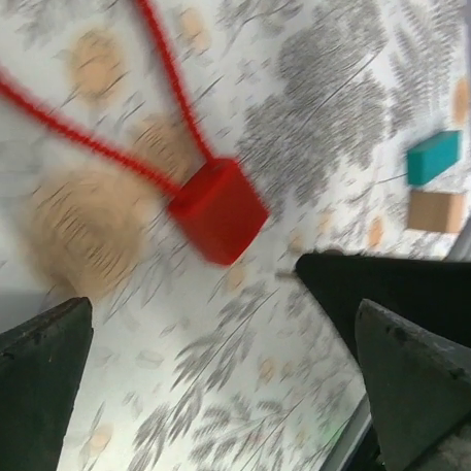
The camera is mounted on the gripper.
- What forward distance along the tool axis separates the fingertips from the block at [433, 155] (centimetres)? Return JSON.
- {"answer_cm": 18.3}
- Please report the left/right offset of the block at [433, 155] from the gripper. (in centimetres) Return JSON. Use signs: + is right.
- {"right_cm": 15.6}
